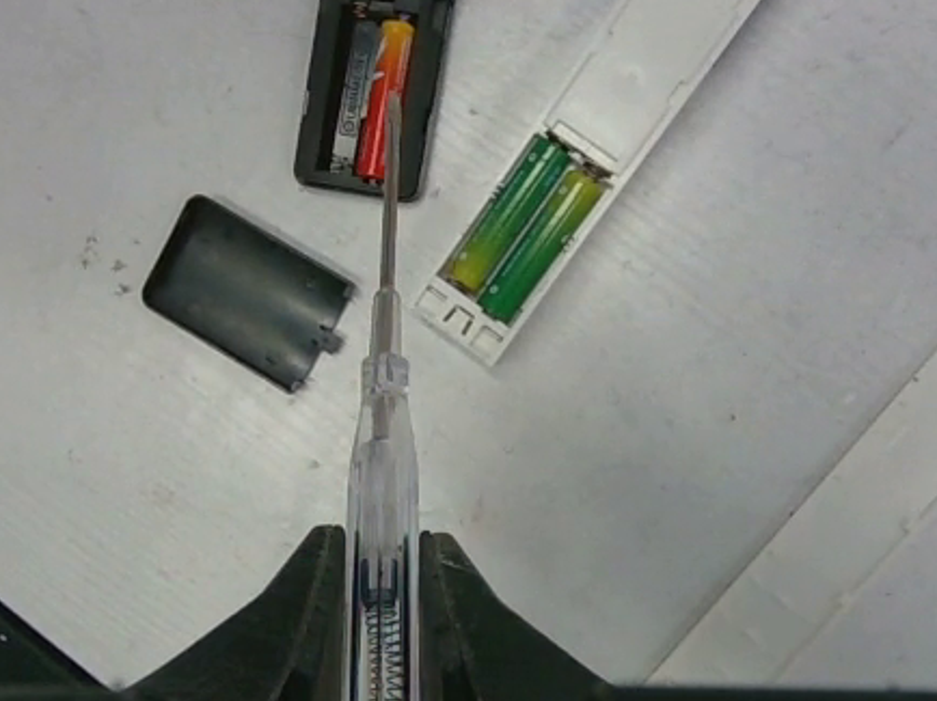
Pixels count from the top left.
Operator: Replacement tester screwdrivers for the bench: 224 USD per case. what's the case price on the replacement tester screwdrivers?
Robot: 224 USD per case
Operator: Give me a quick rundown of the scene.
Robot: A gripper is holding a slim screwdriver-like tool over a scuffed, light-coloured surface. Two battery-powered devices, one black and one white, lie with their battery compartments open. A loose black cover sits nearby, and a long pale strip runs along the lower right.
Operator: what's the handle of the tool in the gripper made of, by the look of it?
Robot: It looks like clear plastic.
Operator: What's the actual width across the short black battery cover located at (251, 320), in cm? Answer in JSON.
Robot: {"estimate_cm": 3.9}
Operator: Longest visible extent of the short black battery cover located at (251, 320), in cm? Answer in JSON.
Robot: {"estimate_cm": 6.1}
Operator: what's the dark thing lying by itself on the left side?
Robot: It's a black battery cover that's been taken off.
